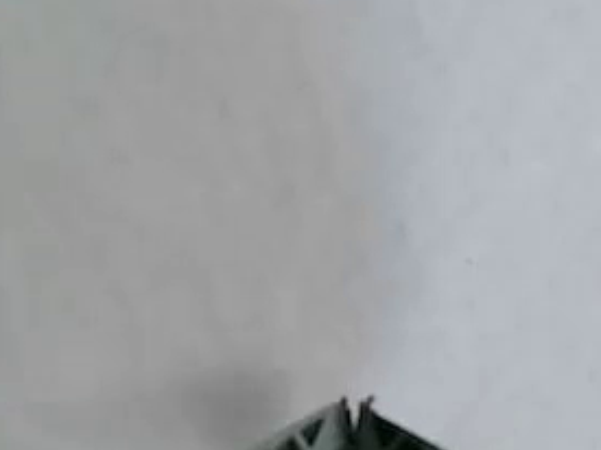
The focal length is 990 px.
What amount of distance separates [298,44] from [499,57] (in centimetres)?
2.6

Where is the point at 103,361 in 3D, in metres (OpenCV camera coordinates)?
(-0.025, 0.018, 0.129)

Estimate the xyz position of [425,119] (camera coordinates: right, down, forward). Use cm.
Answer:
(1.6, -1.4, 12.7)

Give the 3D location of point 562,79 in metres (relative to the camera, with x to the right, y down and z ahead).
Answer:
(0.034, -0.019, 0.126)

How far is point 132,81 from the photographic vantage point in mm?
125

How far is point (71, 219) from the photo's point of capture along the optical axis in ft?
0.418

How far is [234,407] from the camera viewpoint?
13.0cm

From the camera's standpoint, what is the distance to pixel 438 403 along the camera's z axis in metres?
0.131

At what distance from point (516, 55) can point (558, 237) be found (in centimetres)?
2.4

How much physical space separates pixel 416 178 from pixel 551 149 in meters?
0.018

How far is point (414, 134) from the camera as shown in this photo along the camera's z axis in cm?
12.7

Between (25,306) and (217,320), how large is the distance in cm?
2.4

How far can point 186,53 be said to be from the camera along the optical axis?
12.5 centimetres

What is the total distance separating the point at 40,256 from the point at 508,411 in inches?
2.51

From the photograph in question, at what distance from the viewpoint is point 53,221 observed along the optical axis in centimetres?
12.7

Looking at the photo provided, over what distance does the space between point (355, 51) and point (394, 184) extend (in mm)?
18

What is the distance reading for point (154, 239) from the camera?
0.419 feet

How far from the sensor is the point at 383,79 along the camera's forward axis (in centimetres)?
12.6
